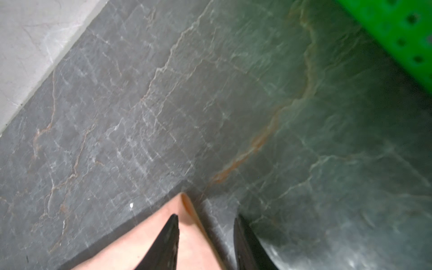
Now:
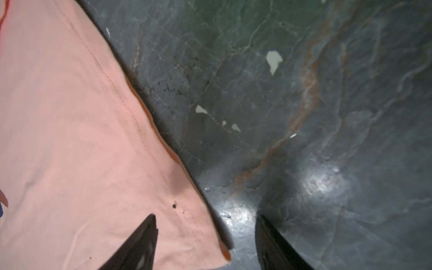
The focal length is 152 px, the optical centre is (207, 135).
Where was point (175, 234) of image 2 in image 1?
out of view
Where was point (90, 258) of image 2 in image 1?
out of view
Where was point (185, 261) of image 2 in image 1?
out of view
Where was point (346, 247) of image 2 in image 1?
out of view
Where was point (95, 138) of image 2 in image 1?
out of view
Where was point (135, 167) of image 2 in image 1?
out of view
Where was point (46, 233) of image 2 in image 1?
out of view
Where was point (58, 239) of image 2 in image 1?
out of view
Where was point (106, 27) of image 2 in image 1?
out of view
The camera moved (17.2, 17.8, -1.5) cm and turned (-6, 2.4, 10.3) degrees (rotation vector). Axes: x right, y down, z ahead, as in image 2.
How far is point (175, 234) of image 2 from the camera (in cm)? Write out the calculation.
Match in image 1: out of view, so can't triangulate
Depth by eye ≈ 12.1 cm
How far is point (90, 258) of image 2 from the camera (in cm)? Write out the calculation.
Match in image 1: out of view, so can't triangulate
Depth by eye ≈ 16.6 cm
